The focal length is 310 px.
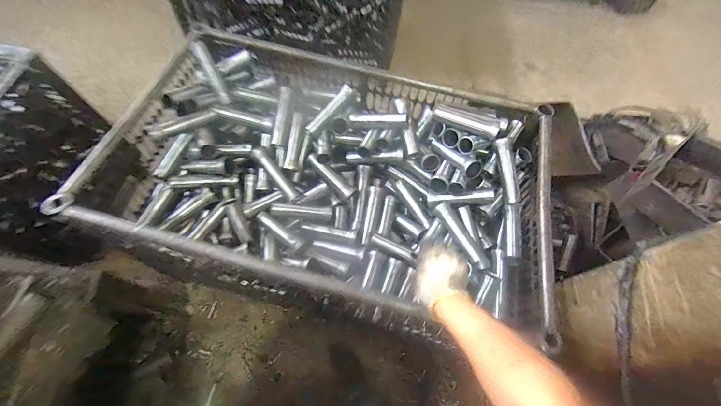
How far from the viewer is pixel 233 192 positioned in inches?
40.86

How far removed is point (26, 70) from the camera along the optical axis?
83.1 cm

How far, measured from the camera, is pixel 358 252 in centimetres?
92.5

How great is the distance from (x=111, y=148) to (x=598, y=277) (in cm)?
115.8

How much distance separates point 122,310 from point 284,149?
0.661m

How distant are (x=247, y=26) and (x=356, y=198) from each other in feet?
3.696

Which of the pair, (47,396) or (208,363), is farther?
(208,363)

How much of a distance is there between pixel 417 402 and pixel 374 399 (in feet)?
0.510

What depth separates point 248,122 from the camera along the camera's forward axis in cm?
100.9

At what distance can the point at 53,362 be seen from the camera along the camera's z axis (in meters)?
0.627

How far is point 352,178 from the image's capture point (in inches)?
39.65

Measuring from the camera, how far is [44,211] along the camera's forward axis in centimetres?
65.6

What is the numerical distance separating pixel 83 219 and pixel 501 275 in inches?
40.72

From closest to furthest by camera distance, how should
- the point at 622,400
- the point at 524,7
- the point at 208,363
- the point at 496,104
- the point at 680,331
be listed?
the point at 680,331 < the point at 622,400 < the point at 496,104 < the point at 208,363 < the point at 524,7

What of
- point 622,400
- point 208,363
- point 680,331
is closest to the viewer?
point 680,331

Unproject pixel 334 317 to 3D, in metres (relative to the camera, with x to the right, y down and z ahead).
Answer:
(-0.108, 0.470, 1.282)

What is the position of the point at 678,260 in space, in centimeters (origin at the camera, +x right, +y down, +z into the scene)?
(52.4, 9.5, 51.5)

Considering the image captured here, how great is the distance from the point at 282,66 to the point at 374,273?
2.416 feet

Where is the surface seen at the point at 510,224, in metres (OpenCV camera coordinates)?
(0.435, 0.062, 0.904)

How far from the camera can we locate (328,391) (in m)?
1.185

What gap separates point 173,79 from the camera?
924 millimetres

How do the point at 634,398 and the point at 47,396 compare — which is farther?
the point at 47,396

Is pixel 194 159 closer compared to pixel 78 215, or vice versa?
pixel 78 215
